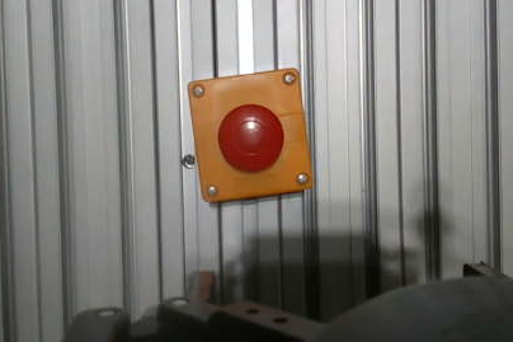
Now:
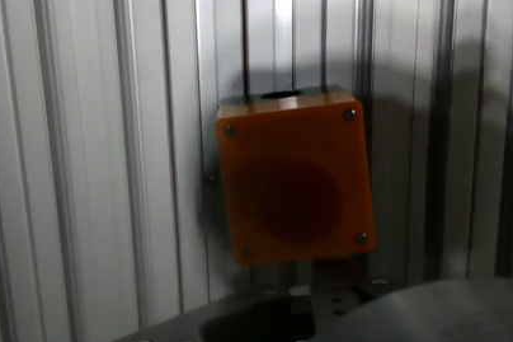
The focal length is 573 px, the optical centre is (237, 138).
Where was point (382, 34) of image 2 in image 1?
[319, 40]
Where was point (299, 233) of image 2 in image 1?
[250, 164]
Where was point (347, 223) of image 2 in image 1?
[290, 164]
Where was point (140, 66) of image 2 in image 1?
[132, 65]
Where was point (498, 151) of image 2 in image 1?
[417, 132]
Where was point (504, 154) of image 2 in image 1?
[422, 134]
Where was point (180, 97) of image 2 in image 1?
[163, 89]
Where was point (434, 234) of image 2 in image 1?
[372, 203]
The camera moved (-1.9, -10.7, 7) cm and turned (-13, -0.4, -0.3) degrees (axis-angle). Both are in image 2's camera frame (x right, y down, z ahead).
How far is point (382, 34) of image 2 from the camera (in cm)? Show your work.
In image 1: (319, 40)
Lens distortion: small
With the camera's turn undone = (319, 40) rotated by (13, 0.4, 0.3) degrees = (330, -101)
Parallax in y = -101 - 34 = -135 px
Pixels from centre = -101 - 138 = -239 px
Depth = (focal length · move down - pixels from centre · move ahead) / parallax = (573 · (-10.7) - (-239) · 7) / (-135) = (-6131.1 - (-1673)) / (-135) = -4458.1 / (-135) = 33.0 cm
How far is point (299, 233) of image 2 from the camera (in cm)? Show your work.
In image 1: (250, 164)
Lens distortion: small
With the camera's turn undone = (250, 164) rotated by (13, 0.4, 0.3) degrees = (254, 33)
Parallax in y = 33 - 233 = -200 px
Pixels from centre = 33 - 138 = -105 px
Depth = (focal length · move down - pixels from centre · move ahead) / parallax = (573 · (-10.7) - (-105) · 7) / (-200) = (-6131.1 - (-735)) / (-200) = -5396.1 / (-200) = 27.0 cm
